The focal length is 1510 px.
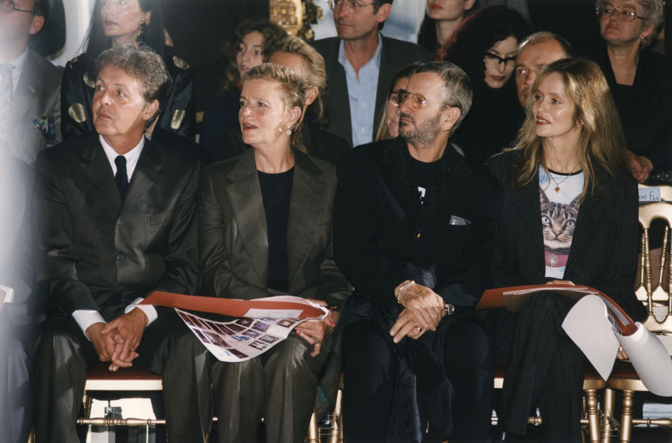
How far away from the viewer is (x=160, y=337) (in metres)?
5.71

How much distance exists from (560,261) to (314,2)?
9.80ft

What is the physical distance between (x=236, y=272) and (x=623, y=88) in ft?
9.46

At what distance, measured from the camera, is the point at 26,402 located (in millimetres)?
5430

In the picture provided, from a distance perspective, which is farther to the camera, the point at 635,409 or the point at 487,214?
the point at 635,409

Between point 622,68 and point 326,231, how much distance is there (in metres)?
2.64

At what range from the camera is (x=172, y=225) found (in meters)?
6.35

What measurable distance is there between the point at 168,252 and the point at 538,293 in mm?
1645

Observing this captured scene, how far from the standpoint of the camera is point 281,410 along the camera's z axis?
5.55 metres

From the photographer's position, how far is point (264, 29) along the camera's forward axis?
874cm

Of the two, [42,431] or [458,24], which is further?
[458,24]

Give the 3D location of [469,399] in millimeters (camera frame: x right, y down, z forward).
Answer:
(494, 659, 5570)

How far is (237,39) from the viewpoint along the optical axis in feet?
28.9

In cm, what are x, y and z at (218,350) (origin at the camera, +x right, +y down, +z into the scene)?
(-41, 45, 531)

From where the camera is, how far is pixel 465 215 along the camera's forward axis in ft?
20.8

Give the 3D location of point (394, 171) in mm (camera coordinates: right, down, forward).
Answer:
(249, -215, 6418)

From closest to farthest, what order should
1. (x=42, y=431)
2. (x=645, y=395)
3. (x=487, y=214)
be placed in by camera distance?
(x=42, y=431) < (x=487, y=214) < (x=645, y=395)

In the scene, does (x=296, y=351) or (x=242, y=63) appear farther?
(x=242, y=63)

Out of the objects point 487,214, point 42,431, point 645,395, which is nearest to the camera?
point 42,431

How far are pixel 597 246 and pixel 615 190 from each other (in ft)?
0.99

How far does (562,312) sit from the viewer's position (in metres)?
5.57

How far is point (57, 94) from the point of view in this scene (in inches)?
330

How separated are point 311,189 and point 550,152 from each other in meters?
1.13
